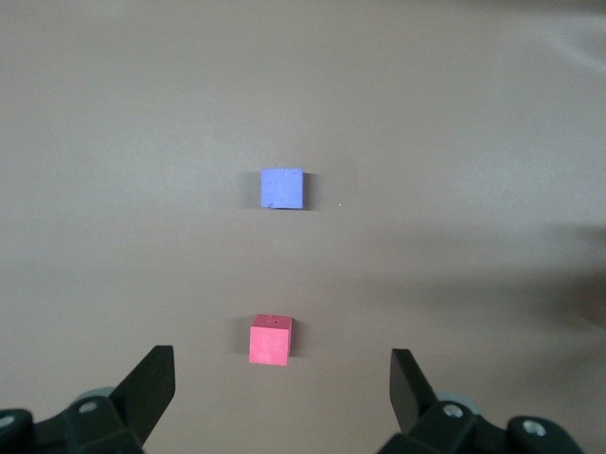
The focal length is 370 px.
<question>Would a line sliding down from the top of the photo reach the purple-blue block at column 282, row 188 before the pinkish-red block at column 271, row 340?</question>
<answer>yes</answer>
<question>With y growing downward, would a filter keeping objects whose y is greater than the y of the pinkish-red block at column 271, row 340 keep the purple-blue block at column 282, row 188?</question>
<answer>no</answer>
